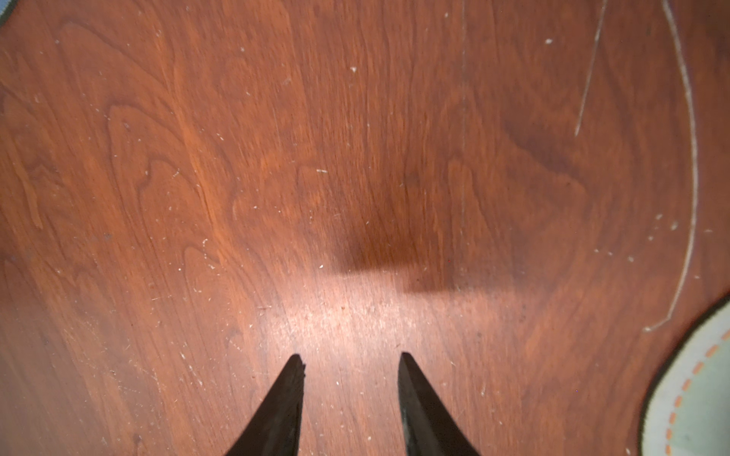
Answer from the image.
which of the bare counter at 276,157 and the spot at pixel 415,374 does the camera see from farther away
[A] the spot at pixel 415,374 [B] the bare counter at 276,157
[B]

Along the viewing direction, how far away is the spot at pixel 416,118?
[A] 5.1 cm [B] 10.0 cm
[B]

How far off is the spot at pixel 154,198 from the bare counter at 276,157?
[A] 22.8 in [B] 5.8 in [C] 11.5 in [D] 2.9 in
[D]

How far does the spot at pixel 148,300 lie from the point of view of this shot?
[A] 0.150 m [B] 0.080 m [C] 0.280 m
[A]

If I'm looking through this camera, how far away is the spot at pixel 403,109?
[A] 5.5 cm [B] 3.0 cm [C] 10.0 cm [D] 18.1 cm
[C]

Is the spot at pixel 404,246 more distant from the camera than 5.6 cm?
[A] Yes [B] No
[A]

